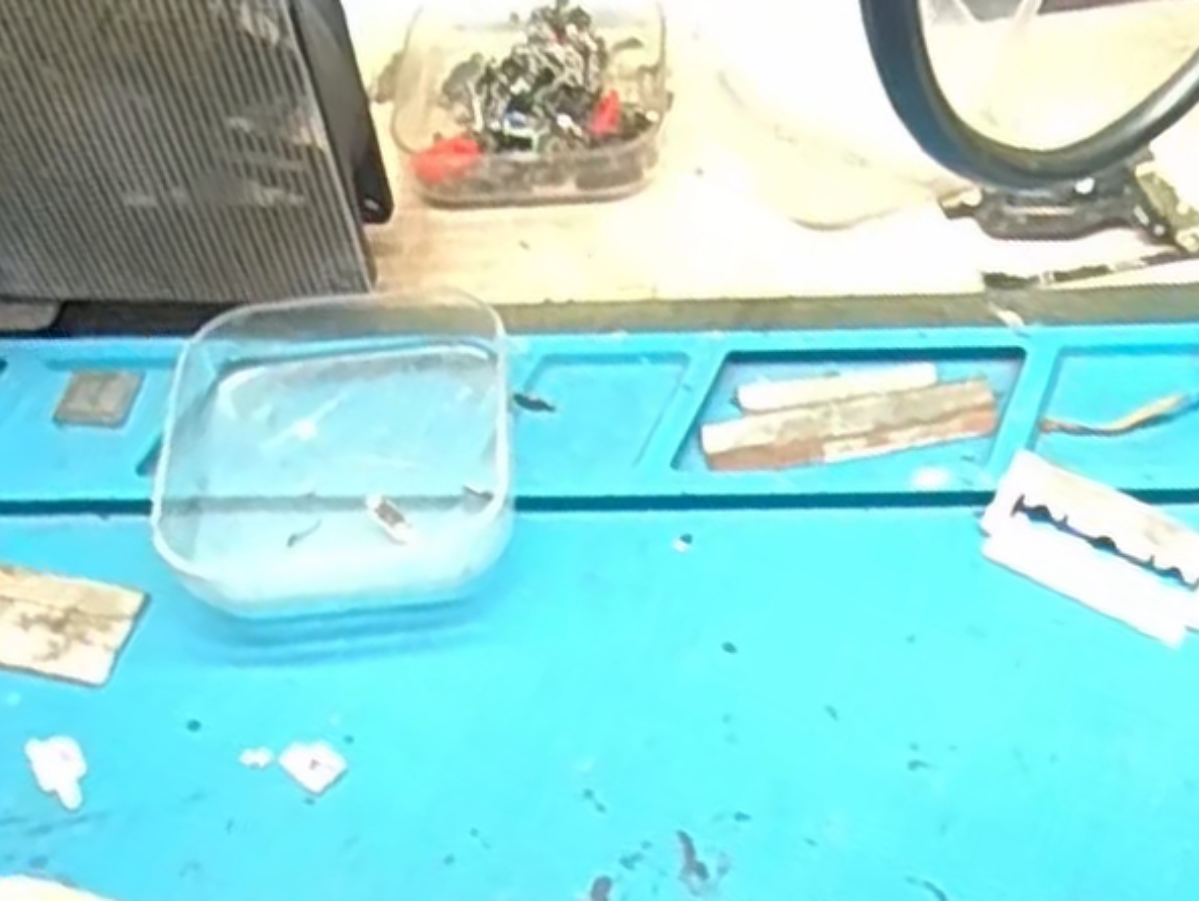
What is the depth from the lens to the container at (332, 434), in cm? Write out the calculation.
Edges: (155, 468), (513, 468)
Physical span parallel to the image plane ≈ 6.8 cm
Span in the image = 513 - 155 = 358 px
Focal length ≈ 1490 px
Distance = focal length × physical span / span in the image = 1490 × 6.8 / 358 = 28.3 cm
